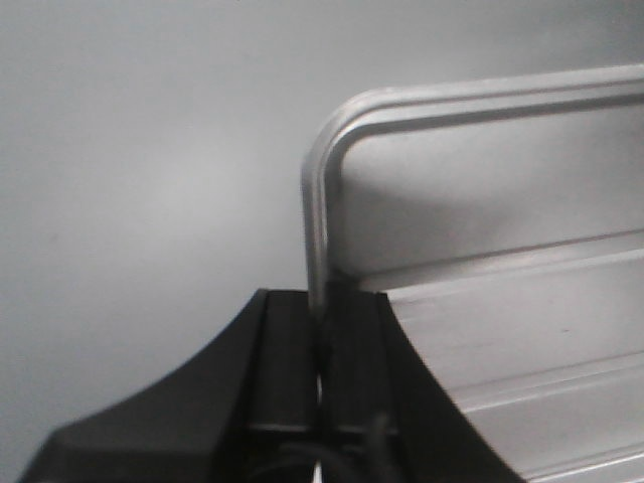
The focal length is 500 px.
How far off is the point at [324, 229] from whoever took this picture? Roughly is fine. About 0.13 metres
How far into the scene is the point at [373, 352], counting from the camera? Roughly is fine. About 0.09 metres
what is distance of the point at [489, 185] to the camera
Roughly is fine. About 0.14 metres
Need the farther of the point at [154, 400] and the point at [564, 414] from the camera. The point at [564, 414]
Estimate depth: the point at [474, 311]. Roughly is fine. About 0.15 metres
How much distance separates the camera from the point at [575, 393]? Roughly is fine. About 0.17 metres
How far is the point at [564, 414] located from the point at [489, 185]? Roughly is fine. About 0.09 metres
